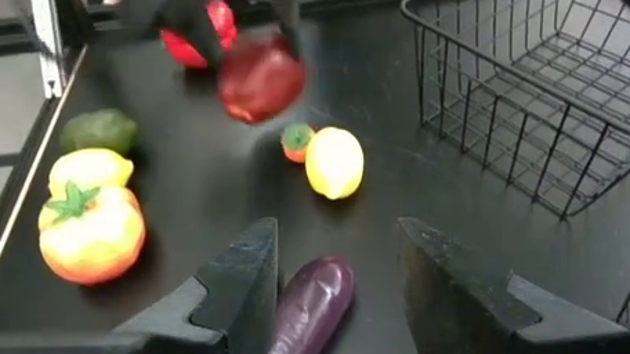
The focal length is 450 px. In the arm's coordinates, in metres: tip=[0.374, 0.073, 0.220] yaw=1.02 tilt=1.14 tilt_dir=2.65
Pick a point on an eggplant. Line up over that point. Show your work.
Eggplant: pixel (306, 325)
Going straight down, the gripper lands: below the picture
Offset right in the picture ≈ -0.032 m
Offset up in the picture ≈ 0.066 m
Picture right, in the arm's axes = (cos(yaw), sin(yaw)) = (cos(1.02), sin(1.02)) = (0.523, 0.852)
Picture up, in the arm's axes = (-sin(yaw), cos(yaw)) = (-0.852, 0.523)
Move = offset right × picture right + offset up × picture up = -0.032 × (0.523, 0.852) + 0.066 × (-0.852, 0.523) = (-0.073, 0.007) m
Goal = tip + move = (0.374, 0.073) + (-0.073, 0.007) = (0.301, 0.080) m
Distance to move = √((-0.073)² + 0.007²) = 0.073 m
Lined up to begin with (within 0.02 m)? 0.073 ≥ 0.02, so no
